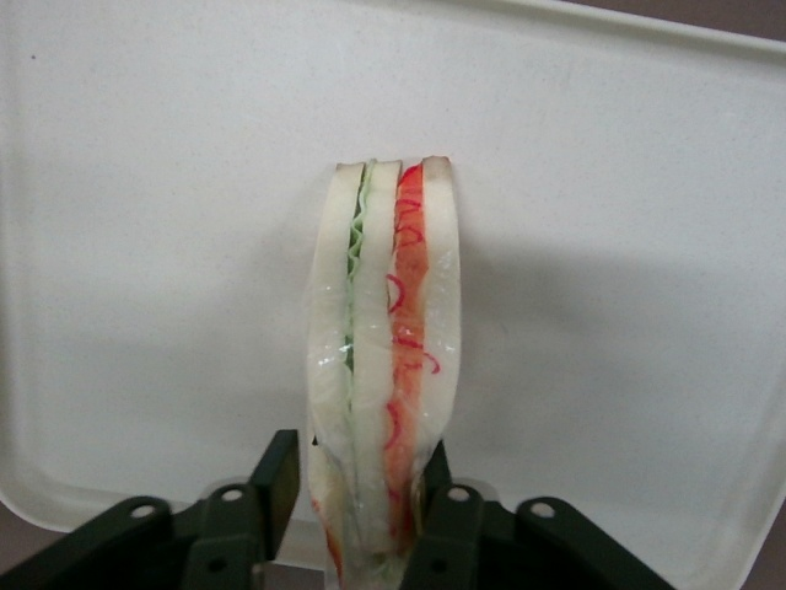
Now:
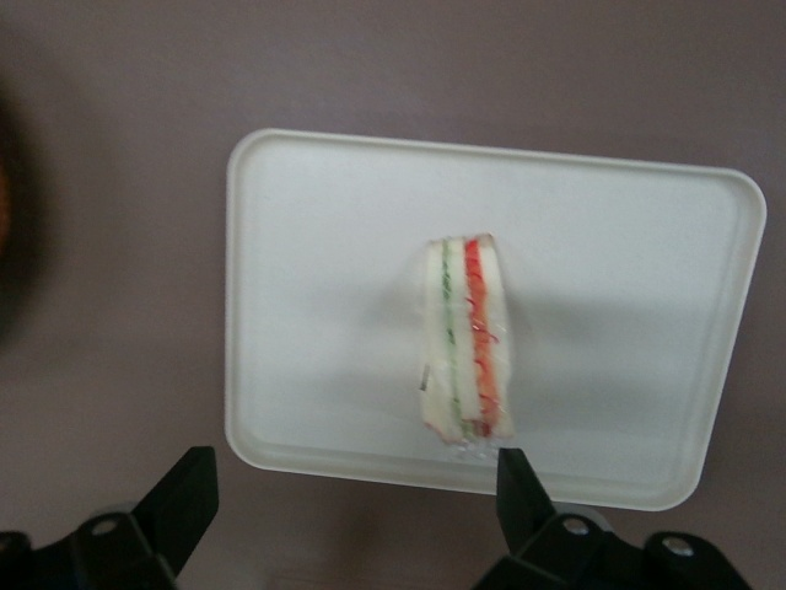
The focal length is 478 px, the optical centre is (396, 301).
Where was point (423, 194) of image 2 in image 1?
[327, 74]
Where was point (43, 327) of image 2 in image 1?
out of view
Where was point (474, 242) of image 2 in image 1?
[417, 172]
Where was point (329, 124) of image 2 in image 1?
out of view
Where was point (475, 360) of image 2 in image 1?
[388, 405]
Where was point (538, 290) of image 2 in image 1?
[523, 267]
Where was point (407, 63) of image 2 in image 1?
out of view
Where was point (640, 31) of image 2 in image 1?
out of view
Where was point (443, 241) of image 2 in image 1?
[363, 167]
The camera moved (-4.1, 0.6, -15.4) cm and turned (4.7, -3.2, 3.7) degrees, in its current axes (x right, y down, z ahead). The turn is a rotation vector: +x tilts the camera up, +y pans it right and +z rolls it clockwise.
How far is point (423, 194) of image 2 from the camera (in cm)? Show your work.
Match in image 1: (327, 74)
Lens distortion: small
Corrected for the turn = (327, 74) rotated by (-4.7, 3.2, -3.7) degrees = (343, 126)
Parallax in x = 343 − 423 = -80 px
Pixels from centre = 343 − 396 = -53 px
Depth = (focal length × move right − pixels from centre × move ahead) ÷ parallax = (478 × (-4.1) − (-53) × (-15.4)) ÷ (-80) = (-1959.8 − 816.2) ÷ (-80) = -2776 ÷ (-80) = 34.7 cm
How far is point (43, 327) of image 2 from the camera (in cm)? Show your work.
Match in image 1: out of view, so can't triangulate
Estimated depth ≈ 38.7 cm
